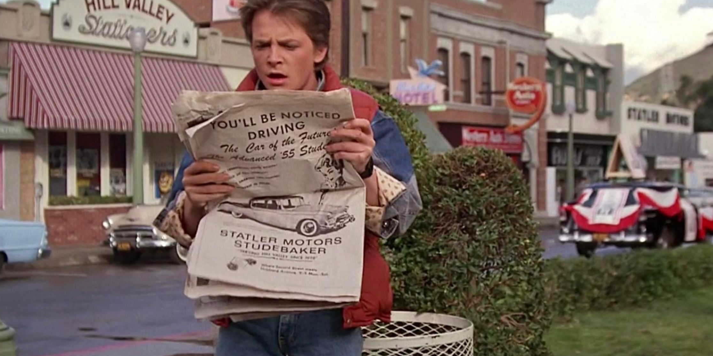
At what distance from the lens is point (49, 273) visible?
746 inches

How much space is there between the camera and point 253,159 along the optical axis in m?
2.79

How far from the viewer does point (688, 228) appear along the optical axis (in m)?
21.2

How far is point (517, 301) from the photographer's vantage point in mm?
5092

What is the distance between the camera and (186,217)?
2.99 meters

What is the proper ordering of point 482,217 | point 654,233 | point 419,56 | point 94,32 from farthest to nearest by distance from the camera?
point 419,56
point 94,32
point 654,233
point 482,217

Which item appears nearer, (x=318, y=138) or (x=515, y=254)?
(x=318, y=138)

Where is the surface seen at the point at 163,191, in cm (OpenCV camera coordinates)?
(-482, 33, 2814)

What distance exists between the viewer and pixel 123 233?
2046 cm

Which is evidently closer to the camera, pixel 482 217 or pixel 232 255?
pixel 232 255

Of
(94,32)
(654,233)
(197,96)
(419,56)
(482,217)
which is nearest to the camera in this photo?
(197,96)

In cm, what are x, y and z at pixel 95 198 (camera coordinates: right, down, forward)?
(-607, 48, 2624)

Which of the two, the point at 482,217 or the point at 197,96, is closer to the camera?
the point at 197,96

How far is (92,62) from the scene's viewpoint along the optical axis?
25.5 m

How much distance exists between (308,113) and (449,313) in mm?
2443

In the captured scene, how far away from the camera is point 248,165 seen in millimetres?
2802

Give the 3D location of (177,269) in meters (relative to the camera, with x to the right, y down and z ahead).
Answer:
(-3.07, 1.58, 19.35)

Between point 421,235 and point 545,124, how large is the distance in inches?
1601

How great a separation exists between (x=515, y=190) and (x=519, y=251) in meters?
0.29

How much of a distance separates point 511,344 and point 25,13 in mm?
21149

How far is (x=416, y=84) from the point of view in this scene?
34.9m

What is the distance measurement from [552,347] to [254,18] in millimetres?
6312

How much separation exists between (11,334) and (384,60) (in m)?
28.3
